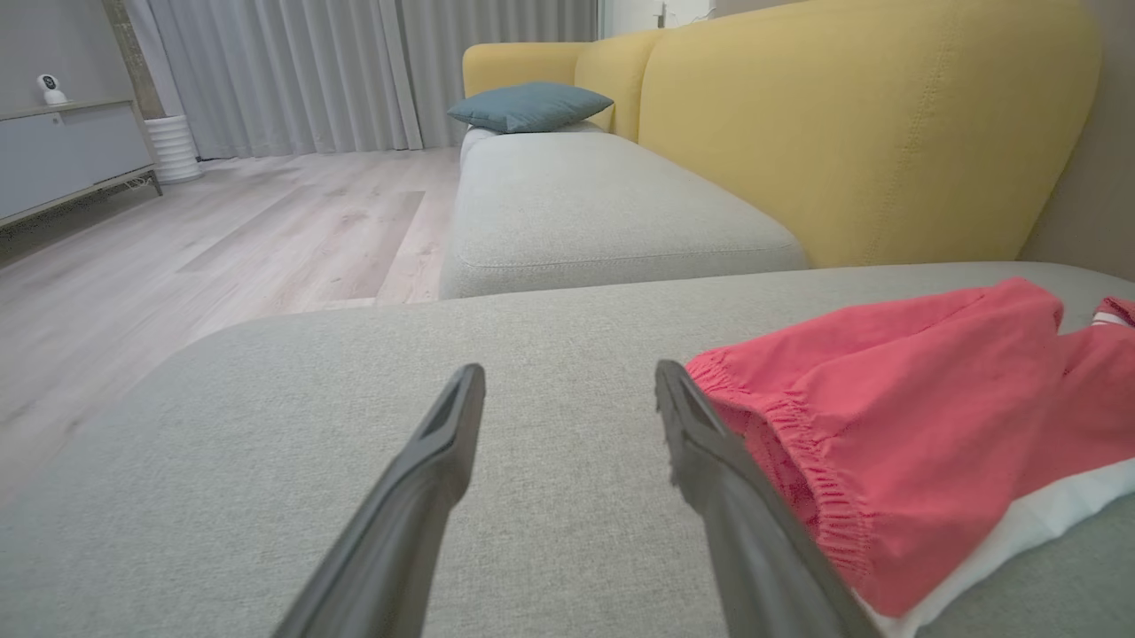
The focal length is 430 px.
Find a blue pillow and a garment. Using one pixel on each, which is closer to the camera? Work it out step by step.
Blue pillow: pixel (528, 104), depth: about 153.8 cm
Garment: pixel (887, 443), depth: about 17.9 cm
Comparison: 17.9 < 153.8
Closer: garment
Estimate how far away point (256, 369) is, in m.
0.328
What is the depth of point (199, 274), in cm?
137.3
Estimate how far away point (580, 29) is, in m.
3.144
